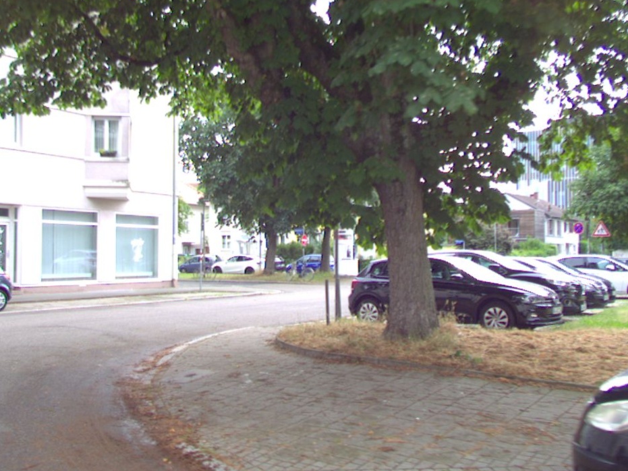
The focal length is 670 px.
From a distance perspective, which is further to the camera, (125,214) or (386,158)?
(125,214)

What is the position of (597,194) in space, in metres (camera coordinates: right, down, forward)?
(13.14, -1.84, 33.21)

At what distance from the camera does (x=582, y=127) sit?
11.7 meters

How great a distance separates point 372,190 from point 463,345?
85.8 inches

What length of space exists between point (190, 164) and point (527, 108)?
30226mm

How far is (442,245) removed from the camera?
33.3 feet

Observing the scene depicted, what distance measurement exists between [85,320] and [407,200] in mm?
8923

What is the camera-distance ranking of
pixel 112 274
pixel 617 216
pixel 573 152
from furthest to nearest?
1. pixel 617 216
2. pixel 112 274
3. pixel 573 152

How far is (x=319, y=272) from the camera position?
42845 millimetres

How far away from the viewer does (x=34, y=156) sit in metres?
22.1

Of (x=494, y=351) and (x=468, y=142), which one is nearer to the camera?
(x=494, y=351)

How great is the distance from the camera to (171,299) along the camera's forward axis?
22569mm

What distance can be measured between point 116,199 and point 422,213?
17.7 meters

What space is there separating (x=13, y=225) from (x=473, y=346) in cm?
1793

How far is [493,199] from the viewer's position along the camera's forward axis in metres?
9.09

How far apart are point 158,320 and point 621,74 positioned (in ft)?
33.6

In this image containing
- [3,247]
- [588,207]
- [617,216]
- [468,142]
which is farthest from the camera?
[617,216]

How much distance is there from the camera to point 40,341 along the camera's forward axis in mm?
11072

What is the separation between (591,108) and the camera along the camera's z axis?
35.2ft

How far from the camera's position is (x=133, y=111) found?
25916 millimetres

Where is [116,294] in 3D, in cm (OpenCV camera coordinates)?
(-715, 208, 2370)

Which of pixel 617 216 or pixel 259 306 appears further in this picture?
pixel 617 216

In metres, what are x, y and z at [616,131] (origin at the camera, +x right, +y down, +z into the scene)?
(4.10, -1.39, 9.76)
